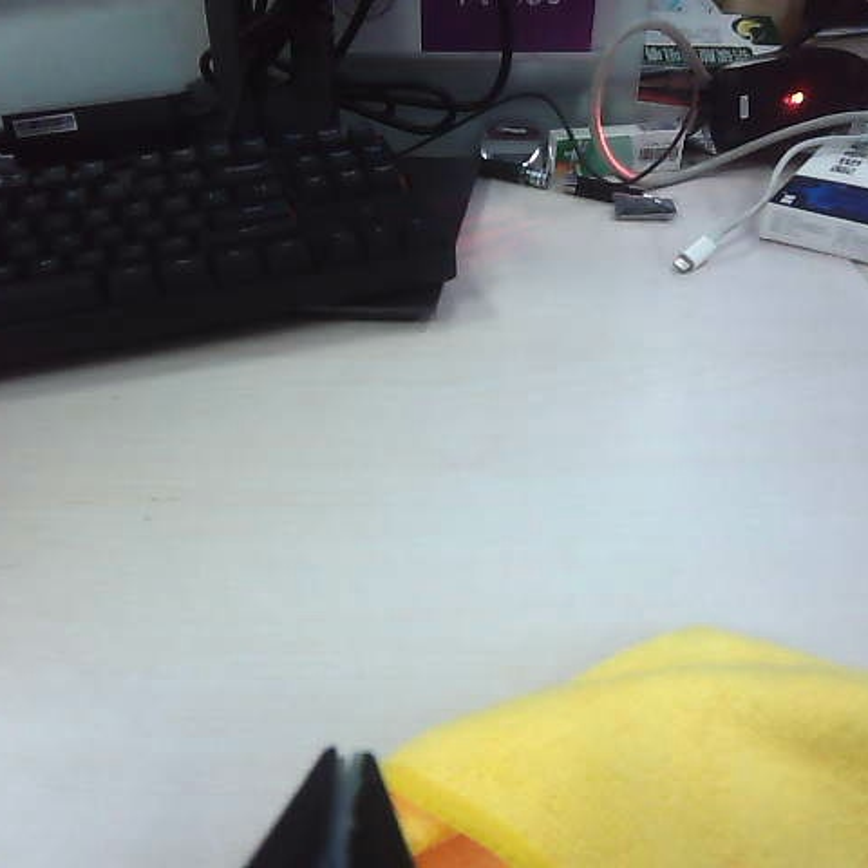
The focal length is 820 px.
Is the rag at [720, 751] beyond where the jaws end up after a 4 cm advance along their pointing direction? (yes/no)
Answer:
yes
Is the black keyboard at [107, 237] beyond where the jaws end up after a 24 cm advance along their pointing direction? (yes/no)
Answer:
yes
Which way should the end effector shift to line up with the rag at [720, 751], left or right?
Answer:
Right, that's it.
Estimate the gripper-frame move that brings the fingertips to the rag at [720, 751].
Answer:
It's 8.1 cm right, 8.9 cm down and 7.8 cm forward.
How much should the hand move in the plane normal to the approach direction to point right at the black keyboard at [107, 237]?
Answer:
Move 14.8 cm left and 2.9 cm down.
